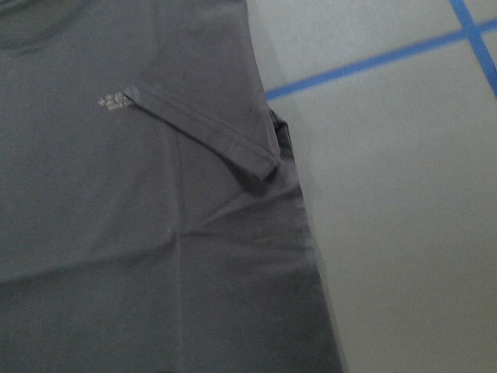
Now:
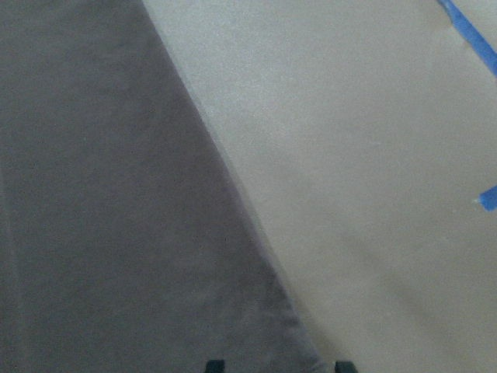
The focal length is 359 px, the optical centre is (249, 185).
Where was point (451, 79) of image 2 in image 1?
out of view
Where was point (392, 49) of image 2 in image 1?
out of view
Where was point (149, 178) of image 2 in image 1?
out of view
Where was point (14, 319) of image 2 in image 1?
out of view
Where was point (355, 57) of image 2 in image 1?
out of view
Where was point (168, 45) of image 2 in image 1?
[342, 358]
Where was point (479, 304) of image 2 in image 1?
out of view
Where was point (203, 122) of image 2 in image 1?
out of view
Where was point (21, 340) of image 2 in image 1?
out of view
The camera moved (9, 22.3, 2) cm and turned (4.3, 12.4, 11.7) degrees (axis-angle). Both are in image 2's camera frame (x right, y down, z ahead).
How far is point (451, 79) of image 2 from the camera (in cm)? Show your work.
In image 1: out of view, so can't triangulate
Depth by eye ~ 21.4 cm
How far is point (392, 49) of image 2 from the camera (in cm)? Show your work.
In image 1: out of view, so can't triangulate
Depth by eye ~ 22.3 cm
